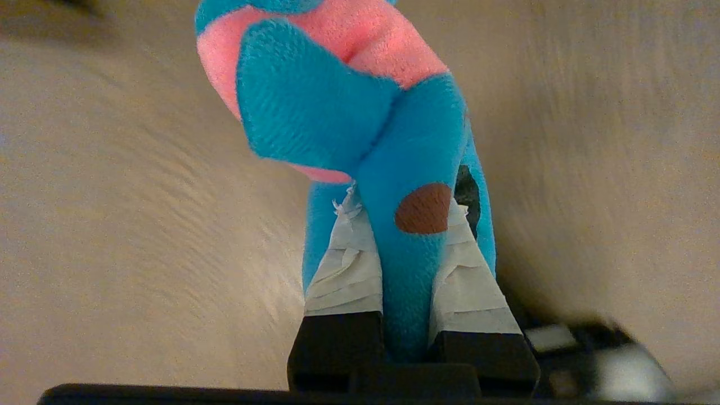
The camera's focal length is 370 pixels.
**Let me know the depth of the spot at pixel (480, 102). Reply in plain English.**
The spot at pixel (480, 102) sits 628 millimeters from the camera.

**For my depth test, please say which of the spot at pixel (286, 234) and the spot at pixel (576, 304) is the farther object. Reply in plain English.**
Between the spot at pixel (286, 234) and the spot at pixel (576, 304), the greater distance from the camera belongs to the spot at pixel (576, 304).

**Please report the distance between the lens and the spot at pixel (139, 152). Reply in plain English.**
The estimated depth of the spot at pixel (139, 152) from the camera is 541 millimeters.

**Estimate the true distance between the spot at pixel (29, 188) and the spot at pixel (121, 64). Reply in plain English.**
The Euclidean distance from the spot at pixel (29, 188) to the spot at pixel (121, 64) measures 228 millimeters.

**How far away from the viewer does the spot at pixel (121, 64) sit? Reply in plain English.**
The distance from the camera to the spot at pixel (121, 64) is 501 millimeters.

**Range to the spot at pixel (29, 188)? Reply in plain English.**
From the viewpoint of this photo, the spot at pixel (29, 188) is 526 millimeters away.

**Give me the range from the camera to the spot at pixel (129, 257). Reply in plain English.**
The spot at pixel (129, 257) lies at roughly 587 millimeters from the camera.

